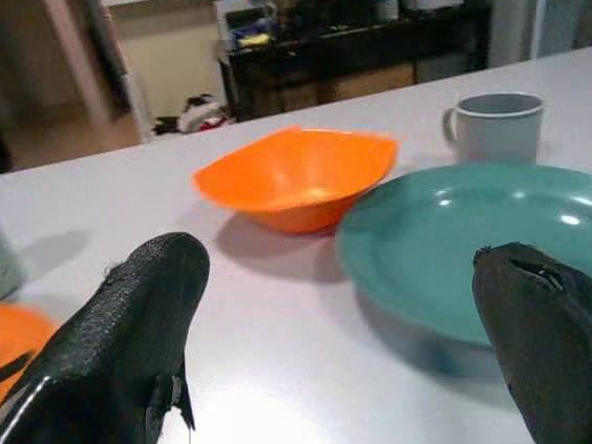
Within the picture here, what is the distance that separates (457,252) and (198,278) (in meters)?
0.265

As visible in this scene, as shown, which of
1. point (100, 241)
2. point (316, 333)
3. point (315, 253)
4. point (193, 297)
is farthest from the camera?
point (100, 241)

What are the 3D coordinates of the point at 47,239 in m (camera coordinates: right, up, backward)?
(-0.268, -0.020, -0.462)

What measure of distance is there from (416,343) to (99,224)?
1.229 feet

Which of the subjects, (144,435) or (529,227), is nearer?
(144,435)

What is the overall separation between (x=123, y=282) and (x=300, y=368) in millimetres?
196

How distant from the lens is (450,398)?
0.707 ft

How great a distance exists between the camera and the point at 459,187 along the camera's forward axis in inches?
14.81

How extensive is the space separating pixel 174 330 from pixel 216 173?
35.0cm

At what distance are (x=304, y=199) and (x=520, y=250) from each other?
0.363 m

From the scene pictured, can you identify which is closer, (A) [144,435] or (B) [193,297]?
(A) [144,435]

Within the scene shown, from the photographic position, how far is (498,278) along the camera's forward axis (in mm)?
88

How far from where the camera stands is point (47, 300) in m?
0.357

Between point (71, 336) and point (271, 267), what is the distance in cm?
28.4

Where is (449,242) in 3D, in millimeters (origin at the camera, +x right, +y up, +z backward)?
(120, -17, -329)

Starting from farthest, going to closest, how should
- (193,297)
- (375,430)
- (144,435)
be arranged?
(375,430)
(193,297)
(144,435)

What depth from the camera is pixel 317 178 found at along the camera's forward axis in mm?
456

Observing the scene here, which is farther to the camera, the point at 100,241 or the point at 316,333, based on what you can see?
the point at 100,241

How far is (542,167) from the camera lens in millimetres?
362

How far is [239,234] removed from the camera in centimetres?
40.1

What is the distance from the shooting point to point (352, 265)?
289 millimetres

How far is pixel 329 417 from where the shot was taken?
0.219 metres

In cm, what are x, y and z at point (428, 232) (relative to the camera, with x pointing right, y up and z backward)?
(10.8, -0.9, -34.5)
